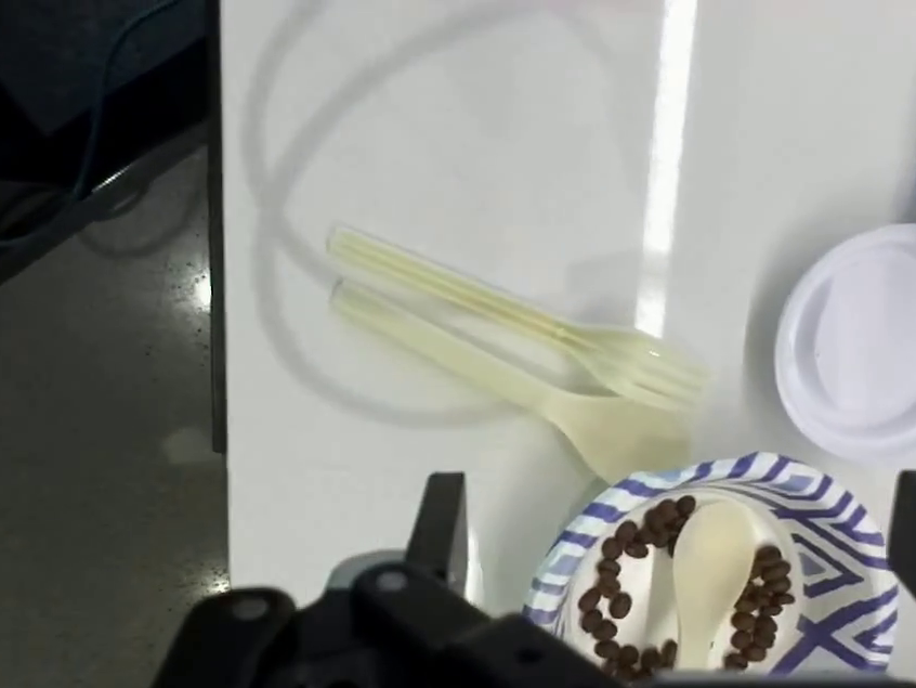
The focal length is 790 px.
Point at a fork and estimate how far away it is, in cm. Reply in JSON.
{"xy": [639, 366], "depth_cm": 30.1}
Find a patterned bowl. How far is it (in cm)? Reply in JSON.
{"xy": [836, 632], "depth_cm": 32.2}
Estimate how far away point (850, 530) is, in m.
0.298
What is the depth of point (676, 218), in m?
0.297
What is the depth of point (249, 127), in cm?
26.6
